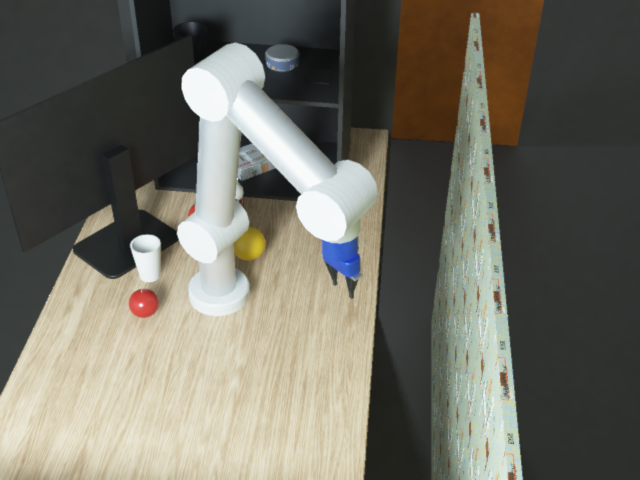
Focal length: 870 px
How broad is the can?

about 8 cm

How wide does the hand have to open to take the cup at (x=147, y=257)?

about 6 cm

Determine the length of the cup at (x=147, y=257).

about 10 cm

